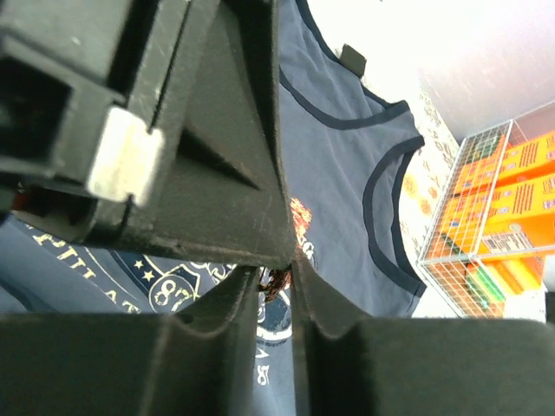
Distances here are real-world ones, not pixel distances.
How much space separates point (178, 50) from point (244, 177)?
41mm

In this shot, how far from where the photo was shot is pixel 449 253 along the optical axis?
44.0 centimetres

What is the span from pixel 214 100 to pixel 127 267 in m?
0.217

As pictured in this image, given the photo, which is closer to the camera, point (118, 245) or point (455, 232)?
point (118, 245)

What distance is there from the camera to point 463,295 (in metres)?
0.487

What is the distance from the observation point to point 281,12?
403 mm

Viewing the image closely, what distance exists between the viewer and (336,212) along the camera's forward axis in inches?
15.37

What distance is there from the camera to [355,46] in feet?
1.614

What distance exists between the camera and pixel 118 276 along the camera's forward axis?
0.838 feet

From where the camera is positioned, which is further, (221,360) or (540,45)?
(540,45)

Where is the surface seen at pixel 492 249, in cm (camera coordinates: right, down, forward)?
(28.3, 4.9, 44.4)

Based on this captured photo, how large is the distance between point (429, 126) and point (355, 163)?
0.215 m

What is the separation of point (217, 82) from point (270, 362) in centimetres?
28.6

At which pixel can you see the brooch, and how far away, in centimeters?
(277,282), 13.0 centimeters

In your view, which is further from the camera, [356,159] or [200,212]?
[356,159]

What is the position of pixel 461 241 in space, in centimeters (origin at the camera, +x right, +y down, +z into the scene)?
(23.8, 3.8, 43.7)

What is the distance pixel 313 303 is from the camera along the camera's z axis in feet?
0.281

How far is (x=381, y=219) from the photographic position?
42.9 cm
